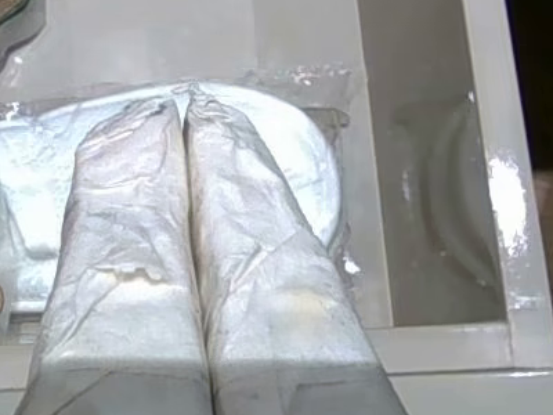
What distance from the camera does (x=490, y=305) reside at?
0.349 meters

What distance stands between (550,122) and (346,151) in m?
0.522

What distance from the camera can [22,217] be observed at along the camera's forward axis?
0.424m

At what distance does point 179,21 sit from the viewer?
0.498m

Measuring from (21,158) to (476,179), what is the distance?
0.214 metres

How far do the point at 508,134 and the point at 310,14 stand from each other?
0.192 m

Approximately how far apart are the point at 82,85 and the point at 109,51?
0.025 metres

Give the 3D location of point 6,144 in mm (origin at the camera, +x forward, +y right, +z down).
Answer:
(429, -134, -31)

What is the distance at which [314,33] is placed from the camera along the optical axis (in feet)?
1.652

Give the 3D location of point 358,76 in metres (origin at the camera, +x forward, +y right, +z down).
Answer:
(0.502, 0.042, -0.071)

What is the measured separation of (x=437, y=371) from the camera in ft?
1.072

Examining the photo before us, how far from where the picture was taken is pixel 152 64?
492mm

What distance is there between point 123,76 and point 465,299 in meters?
0.222

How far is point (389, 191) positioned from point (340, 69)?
7.6 centimetres

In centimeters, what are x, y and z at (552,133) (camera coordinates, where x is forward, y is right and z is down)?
(95.6, 26.8, -7.5)

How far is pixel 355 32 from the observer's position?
0.506 metres

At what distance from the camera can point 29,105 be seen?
464mm

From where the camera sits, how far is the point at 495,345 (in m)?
0.333
